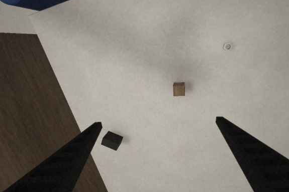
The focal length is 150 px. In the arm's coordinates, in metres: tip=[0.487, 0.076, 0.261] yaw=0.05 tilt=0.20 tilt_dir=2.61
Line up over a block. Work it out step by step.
Block: pixel (179, 89)
Spot straight below the gripper: (176, 67)
Offset right in the picture ≈ 0.008 m
Offset up in the picture ≈ -0.048 m
Picture right, in the arm's axes = (cos(yaw), sin(yaw)) = (cos(0.05), sin(0.05)) = (0.999, 0.050)
Picture up, in the arm's axes = (-sin(yaw), cos(yaw)) = (-0.050, 0.999)
Move = offset right × picture right + offset up × picture up = 0.008 × (0.999, 0.050) + (-0.048) × (-0.050, 0.999) = (0.010, -0.048) m
Target = tip + move = (0.487, 0.076) + (0.010, -0.048) = (0.497, 0.028) m
Length of the move = √(0.010² + (-0.048)²) = 0.049 m
Already lined up (within 0.02 m)? 0.049 ≥ 0.02, so no
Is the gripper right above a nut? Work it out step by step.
Nut: pixel (229, 47)
Spot straight below the gripper: (176, 67)
Offset right in the picture ≈ 0.114 m
Offset up in the picture ≈ 0.040 m
Picture right, in the arm's axes = (cos(yaw), sin(yaw)) = (cos(0.05), sin(0.05)) = (0.999, 0.050)
Picture up, in the arm's axes = (-sin(yaw), cos(yaw)) = (-0.050, 0.999)
Move = offset right × picture right + offset up × picture up = 0.114 × (0.999, 0.050) + 0.040 × (-0.050, 0.999) = (0.112, 0.046) m
Target = tip + move = (0.487, 0.076) + (0.112, 0.046) = (0.599, 0.122) m
Length of the move = √(0.112² + 0.046²) = 0.121 m
Lined up (within 0.02 m)? 0.121 ≥ 0.02, so no
